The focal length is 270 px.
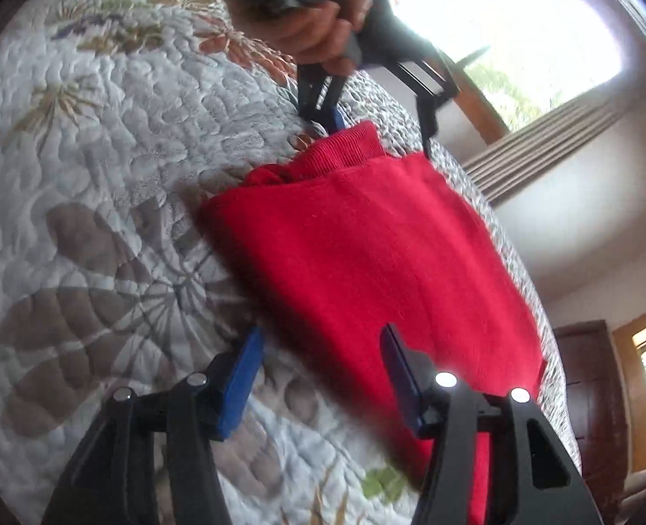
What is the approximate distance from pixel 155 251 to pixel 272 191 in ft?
0.237

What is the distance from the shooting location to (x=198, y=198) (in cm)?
13.0

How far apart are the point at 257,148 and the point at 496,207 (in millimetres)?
1871

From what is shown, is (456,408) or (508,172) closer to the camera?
(456,408)

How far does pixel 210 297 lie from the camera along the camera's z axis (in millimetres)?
113

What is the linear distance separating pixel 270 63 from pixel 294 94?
0.063 metres

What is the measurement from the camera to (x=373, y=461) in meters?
0.115

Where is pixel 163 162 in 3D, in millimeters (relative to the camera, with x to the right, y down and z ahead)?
(-91, -57, 124)

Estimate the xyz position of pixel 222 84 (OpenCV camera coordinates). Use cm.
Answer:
(-8.6, -15.3, 17.9)

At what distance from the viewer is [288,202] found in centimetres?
14.9

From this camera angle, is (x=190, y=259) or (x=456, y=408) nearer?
(x=456, y=408)

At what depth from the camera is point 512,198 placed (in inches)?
56.31

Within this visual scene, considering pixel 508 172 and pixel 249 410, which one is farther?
pixel 508 172

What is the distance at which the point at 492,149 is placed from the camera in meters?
1.348

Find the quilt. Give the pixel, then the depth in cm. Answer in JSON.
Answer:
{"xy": [104, 197], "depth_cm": 9.5}

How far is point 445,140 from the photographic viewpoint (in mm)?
1612

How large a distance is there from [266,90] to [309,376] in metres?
0.239

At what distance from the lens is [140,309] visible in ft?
0.299
